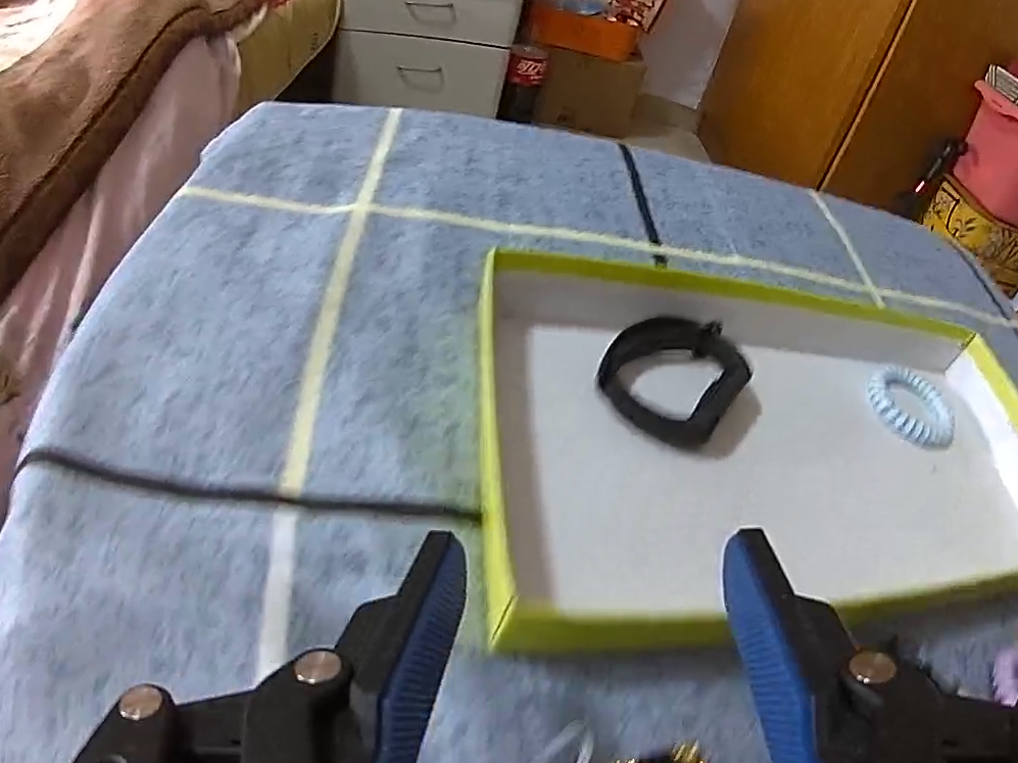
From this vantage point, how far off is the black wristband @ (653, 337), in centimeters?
26.0 cm or so.

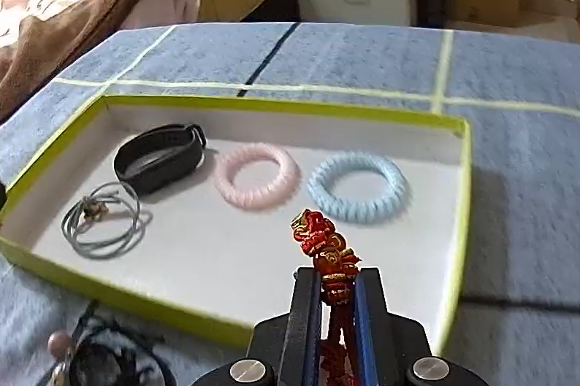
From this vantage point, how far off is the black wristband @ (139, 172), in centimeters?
26.6 cm or so.

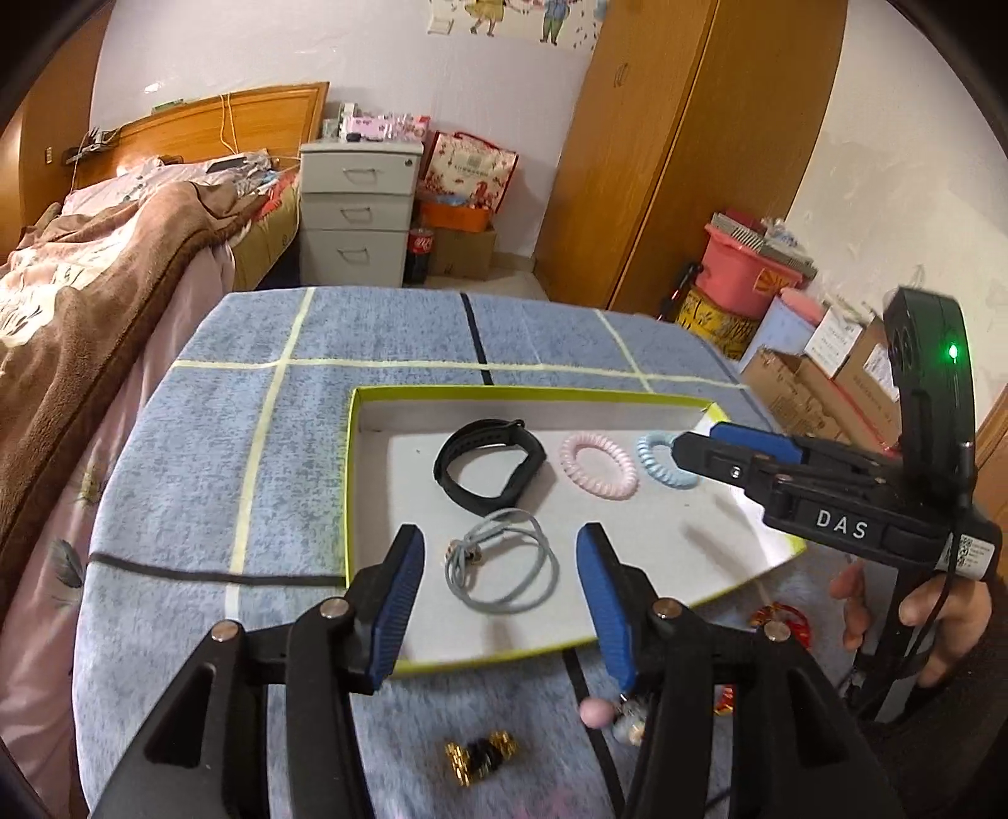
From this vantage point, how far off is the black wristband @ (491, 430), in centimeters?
23.2 cm or so.

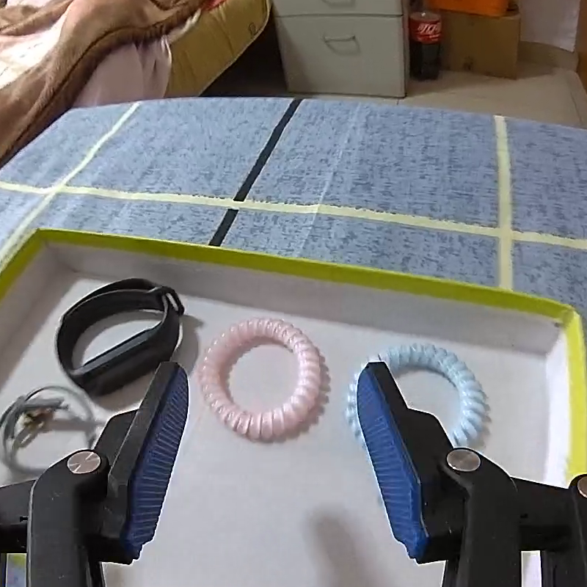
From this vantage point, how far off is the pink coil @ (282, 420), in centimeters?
16.7 cm or so.

